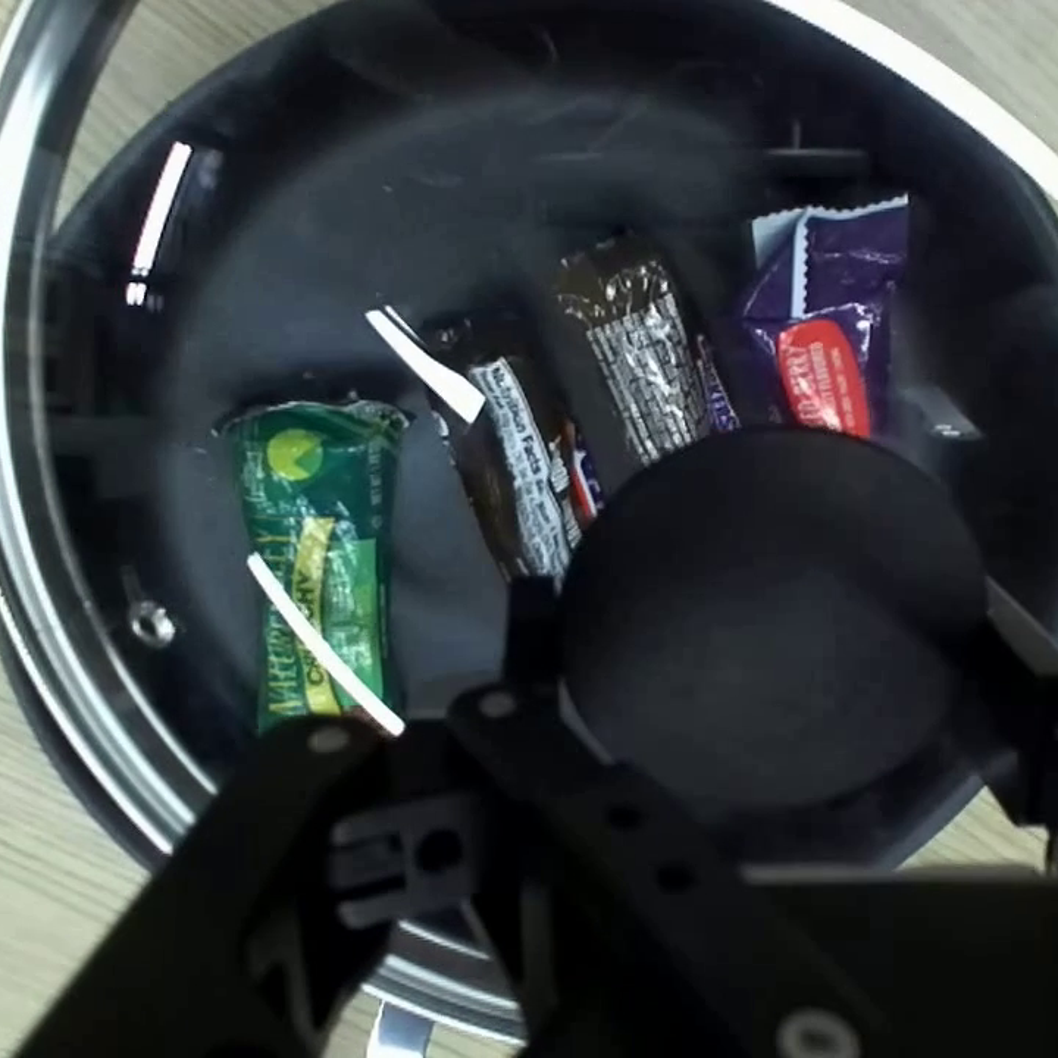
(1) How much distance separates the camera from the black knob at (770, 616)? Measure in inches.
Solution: About 6 in.
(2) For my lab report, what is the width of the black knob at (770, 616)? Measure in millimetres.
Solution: It's about 56 mm across.
